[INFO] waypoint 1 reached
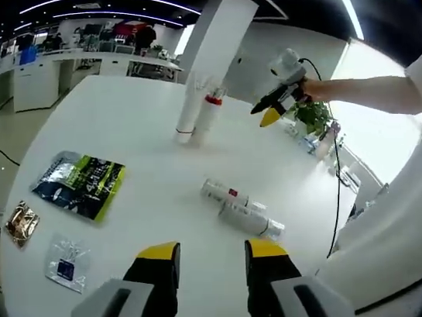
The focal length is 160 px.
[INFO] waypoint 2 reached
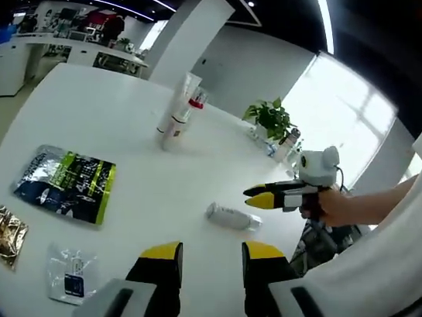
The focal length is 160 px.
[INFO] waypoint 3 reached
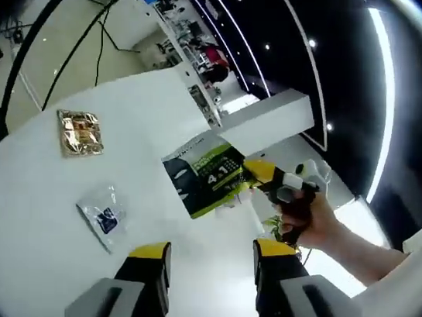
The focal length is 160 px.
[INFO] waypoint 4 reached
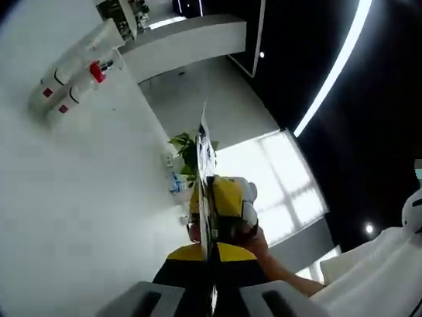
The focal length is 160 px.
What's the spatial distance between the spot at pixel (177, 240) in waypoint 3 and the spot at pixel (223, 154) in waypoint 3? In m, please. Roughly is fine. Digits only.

0.16

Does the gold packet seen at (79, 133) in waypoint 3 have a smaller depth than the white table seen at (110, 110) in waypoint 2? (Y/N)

Y

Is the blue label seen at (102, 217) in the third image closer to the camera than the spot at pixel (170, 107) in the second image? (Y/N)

Y

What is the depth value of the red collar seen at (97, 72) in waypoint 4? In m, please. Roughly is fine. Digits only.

0.19

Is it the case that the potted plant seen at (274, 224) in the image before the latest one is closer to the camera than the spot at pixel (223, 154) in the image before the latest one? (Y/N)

N

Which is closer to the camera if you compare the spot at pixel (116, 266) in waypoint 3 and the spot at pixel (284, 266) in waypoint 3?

spot at pixel (284, 266) in waypoint 3

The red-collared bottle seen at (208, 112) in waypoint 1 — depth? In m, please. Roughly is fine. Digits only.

0.38

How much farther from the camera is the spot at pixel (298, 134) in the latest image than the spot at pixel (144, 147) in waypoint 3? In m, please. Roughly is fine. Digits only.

2.05

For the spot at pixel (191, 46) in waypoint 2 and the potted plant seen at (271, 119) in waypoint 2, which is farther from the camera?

spot at pixel (191, 46) in waypoint 2

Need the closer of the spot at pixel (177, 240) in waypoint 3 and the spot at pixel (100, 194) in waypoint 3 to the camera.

spot at pixel (100, 194) in waypoint 3

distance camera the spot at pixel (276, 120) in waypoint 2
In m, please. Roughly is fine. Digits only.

1.09

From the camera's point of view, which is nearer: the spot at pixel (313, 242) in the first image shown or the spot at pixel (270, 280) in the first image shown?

spot at pixel (270, 280) in the first image shown

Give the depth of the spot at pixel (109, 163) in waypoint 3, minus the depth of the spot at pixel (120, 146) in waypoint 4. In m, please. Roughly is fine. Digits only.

-0.30

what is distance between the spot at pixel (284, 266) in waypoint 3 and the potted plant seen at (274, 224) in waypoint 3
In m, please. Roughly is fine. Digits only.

1.30

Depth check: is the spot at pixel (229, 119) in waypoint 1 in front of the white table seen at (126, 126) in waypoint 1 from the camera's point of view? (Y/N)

N

